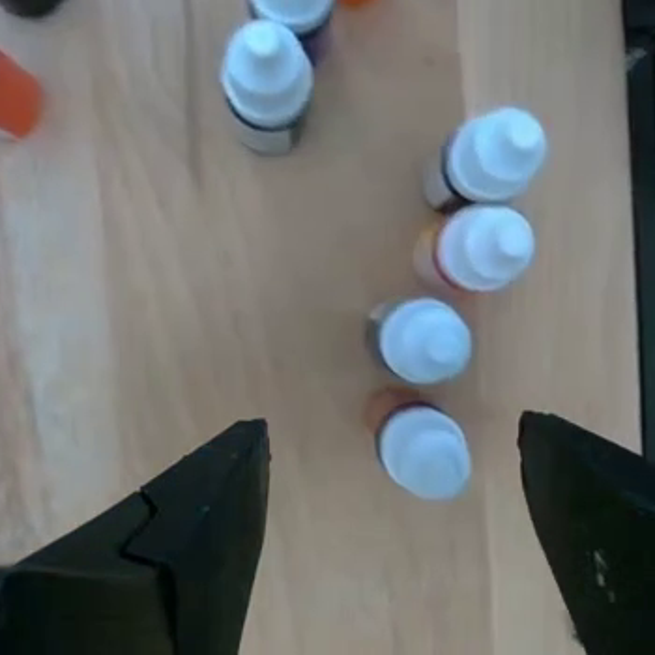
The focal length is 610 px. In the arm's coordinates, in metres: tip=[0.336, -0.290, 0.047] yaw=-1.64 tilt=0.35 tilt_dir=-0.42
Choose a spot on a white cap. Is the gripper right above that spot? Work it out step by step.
White cap: pixel (423, 440)
Spot straight below the gripper: (352, 396)
Offset right in the image ≈ 0.008 m
Offset up in the image ≈ -0.003 m
Image right, in the arm's axes = (cos(yaw), sin(yaw)) = (cos(-1.64), sin(-1.64)) = (-0.069, -0.998)
Image up, in the arm's axes = (-sin(yaw), cos(yaw)) = (0.998, -0.069)
Move = offset right × image right + offset up × image up = 0.008 × (-0.069, -0.998) + (-0.003) × (0.998, -0.069) = (-0.004, -0.008) m
Goal = tip + move = (0.336, -0.290) + (-0.004, -0.008) = (0.332, -0.298) m
Length of the move = √((-0.004)² + (-0.008)²) = 0.009 m
Lined up (within 0.02 m)? 0.009 < 0.02, so yes
